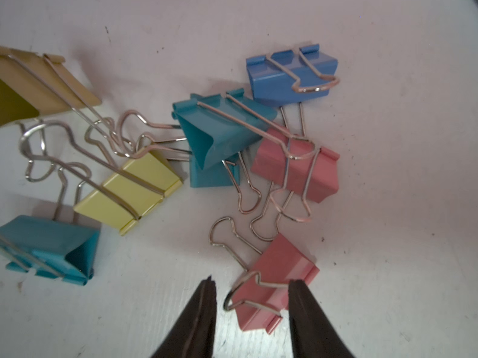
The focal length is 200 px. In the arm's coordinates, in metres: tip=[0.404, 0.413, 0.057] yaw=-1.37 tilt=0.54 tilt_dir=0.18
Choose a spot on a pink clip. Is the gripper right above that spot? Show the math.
Pink clip: pixel (277, 262)
Spot straight below the gripper: (257, 265)
Error right in the picture: about 0.013 m
Error up in the picture: about 0.003 m
Picture right, in the arm's axes = (cos(yaw), sin(yaw)) = (cos(-1.37), sin(-1.37)) = (0.199, -0.980)
Picture up, in the arm's axes = (-sin(yaw), cos(yaw)) = (0.980, 0.199)
Move = error right * picture right + error up * picture up = 0.013 * (0.199, -0.980) + 0.003 * (0.980, 0.199) = (0.006, -0.012) m
New position = tip + move = (0.404, 0.413) + (0.006, -0.012) = (0.410, 0.401) m
Distance to move = sqrt(0.006^2 + (-0.012)^2) = 0.013 m
Lined up (within 0.02 m)? 0.013 < 0.02, so yes
